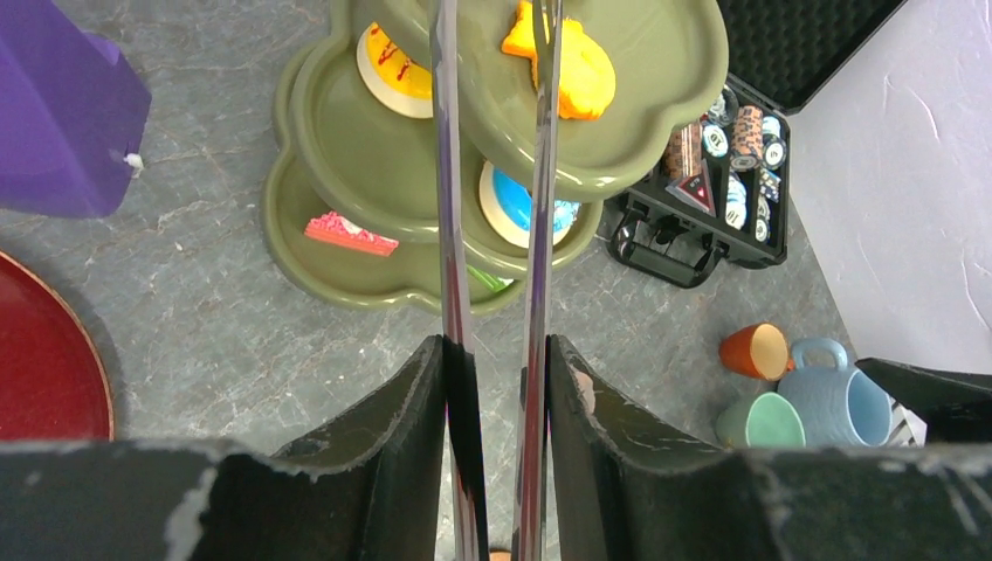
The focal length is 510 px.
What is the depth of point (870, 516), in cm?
3.1
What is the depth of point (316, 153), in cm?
28.2
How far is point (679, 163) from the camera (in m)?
0.530
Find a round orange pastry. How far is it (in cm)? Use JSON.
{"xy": [398, 81], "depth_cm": 29.6}
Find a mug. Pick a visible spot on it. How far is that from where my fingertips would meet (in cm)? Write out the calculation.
Where the fingertips would meet: pixel (497, 346), depth ≈ 14.9 cm
Mug: pixel (759, 423), depth ≈ 56.7 cm
Forward = object depth - fingertip depth = 56.7 - 14.9 = 41.8 cm
Right of the fingertips ≈ 29.0 cm
Down from the fingertips ≈ 14.1 cm
Straight-line distance = sqrt(forward^2 + right^2 + down^2) = sqrt(41.8^2 + 29.0^2 + 14.1^2) = 52.8 cm
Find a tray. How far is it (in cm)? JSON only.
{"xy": [659, 35], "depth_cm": 27.0}
